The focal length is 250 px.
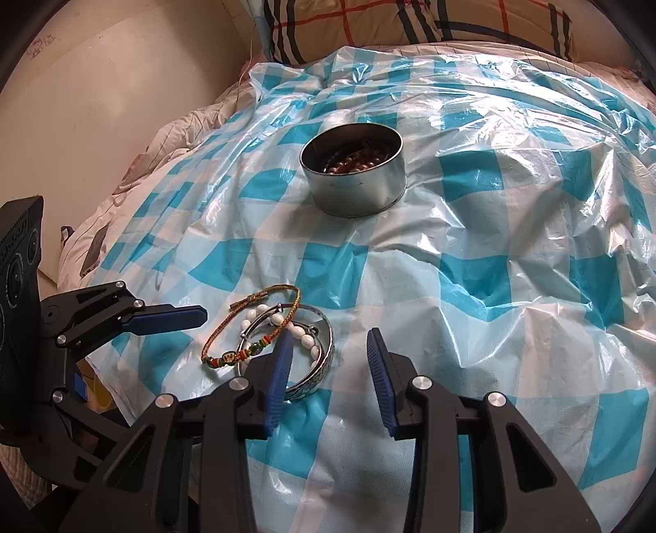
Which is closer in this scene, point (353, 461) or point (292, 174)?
point (353, 461)

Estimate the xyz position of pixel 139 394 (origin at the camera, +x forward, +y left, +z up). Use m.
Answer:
(0.149, 0.160, -0.100)

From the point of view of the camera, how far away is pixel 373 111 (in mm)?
295

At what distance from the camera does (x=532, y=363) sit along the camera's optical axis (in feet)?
0.308

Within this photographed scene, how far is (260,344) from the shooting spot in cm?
14.8

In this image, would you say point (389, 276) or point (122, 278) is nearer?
point (389, 276)

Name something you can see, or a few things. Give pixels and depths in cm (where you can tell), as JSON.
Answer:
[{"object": "plaid pillow", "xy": [410, 24]}, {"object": "beige wall", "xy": [82, 102]}, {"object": "plastic sheet", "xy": [512, 267], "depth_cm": 14.1}]

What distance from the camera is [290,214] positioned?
24.2 cm

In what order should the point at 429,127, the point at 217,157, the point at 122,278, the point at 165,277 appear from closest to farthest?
the point at 165,277
the point at 429,127
the point at 122,278
the point at 217,157

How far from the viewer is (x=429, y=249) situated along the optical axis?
17.3 centimetres

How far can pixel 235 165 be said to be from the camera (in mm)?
337

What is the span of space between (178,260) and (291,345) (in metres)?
0.181

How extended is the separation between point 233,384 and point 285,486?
7.5cm

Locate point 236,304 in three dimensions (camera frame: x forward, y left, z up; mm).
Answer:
(192, 74, -24)

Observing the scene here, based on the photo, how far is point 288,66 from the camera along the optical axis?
73.1 centimetres

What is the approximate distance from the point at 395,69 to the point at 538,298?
0.619 metres

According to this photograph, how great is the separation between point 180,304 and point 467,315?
213 mm

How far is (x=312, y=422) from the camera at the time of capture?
0.384 feet
